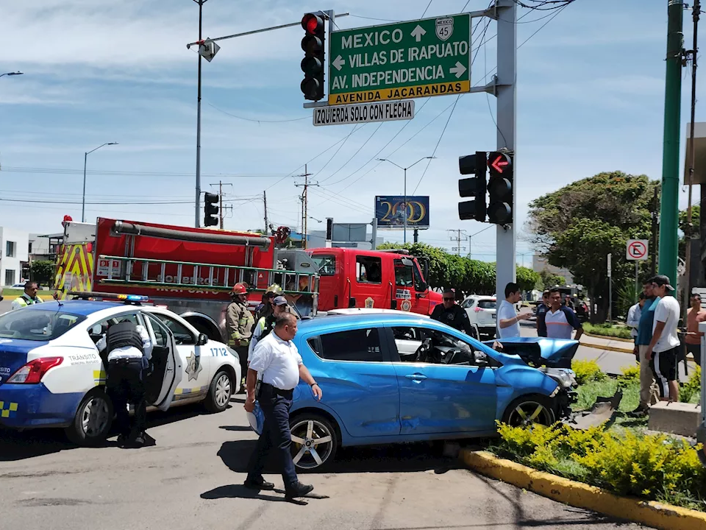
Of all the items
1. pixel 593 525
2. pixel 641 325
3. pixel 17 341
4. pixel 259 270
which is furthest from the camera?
pixel 259 270

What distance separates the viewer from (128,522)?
219 inches

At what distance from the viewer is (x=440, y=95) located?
11.7m

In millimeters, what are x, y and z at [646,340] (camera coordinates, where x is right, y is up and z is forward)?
(3682, -947, 9597)

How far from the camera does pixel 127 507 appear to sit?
5.92 meters

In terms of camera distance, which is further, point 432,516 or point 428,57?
point 428,57

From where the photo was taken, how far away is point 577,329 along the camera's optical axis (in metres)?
11.6

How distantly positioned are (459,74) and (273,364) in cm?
674

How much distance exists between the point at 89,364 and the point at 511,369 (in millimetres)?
4376

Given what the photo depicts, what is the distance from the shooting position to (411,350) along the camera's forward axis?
854 centimetres

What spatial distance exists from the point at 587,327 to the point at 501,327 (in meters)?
25.0

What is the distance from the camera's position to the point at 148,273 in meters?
12.9

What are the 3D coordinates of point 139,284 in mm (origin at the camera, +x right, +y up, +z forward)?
(-3552, -323, 12692)

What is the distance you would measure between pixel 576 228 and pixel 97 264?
34912mm

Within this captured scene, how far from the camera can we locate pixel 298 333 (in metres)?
7.59

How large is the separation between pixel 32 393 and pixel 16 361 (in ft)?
1.17

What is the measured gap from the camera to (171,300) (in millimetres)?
13208

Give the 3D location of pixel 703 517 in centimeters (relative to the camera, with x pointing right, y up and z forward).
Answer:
(255, -183, 555)

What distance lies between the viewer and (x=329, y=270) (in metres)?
17.8

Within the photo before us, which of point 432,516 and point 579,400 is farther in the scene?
point 579,400

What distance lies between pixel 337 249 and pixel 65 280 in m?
6.78

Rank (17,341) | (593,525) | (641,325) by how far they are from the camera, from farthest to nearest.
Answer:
1. (641,325)
2. (17,341)
3. (593,525)

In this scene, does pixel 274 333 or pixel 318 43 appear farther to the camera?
pixel 318 43
